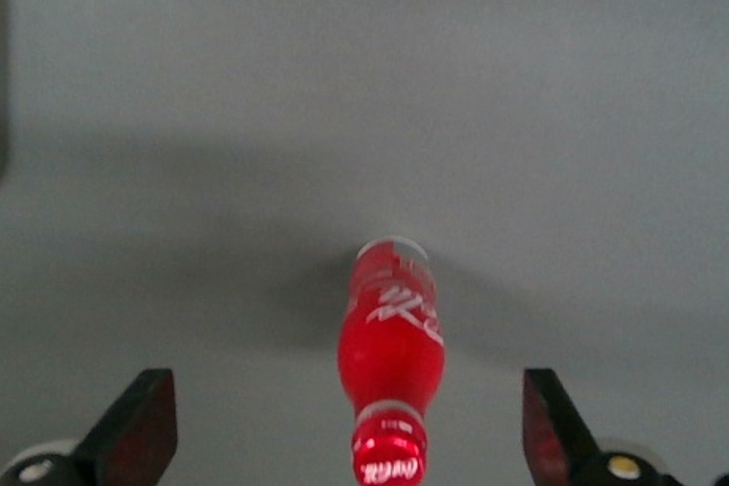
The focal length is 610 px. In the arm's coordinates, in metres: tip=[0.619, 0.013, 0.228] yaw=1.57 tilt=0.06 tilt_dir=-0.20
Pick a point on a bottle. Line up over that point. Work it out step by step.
Bottle: pixel (392, 344)
Where the gripper would land: (371, 186)
Gap right in the picture ≈ 0.013 m
Gap up in the picture ≈ -0.044 m
Picture right, in the arm's axes = (cos(yaw), sin(yaw)) = (cos(1.57), sin(1.57)) = (0.001, 1.000)
Picture up, in the arm's axes = (-sin(yaw), cos(yaw)) = (-1.000, 0.001)
Move = gap right × picture right + gap up × picture up = 0.013 × (0.001, 1.000) + (-0.044) × (-1.000, 0.001) = (0.044, 0.013) m
Goal = tip + move = (0.619, 0.013) + (0.044, 0.013) = (0.663, 0.026) m
Length of the move = √(0.044² + 0.013²) = 0.046 m
Lined up before moving (within 0.02 m)? 0.046 ≥ 0.02, so no
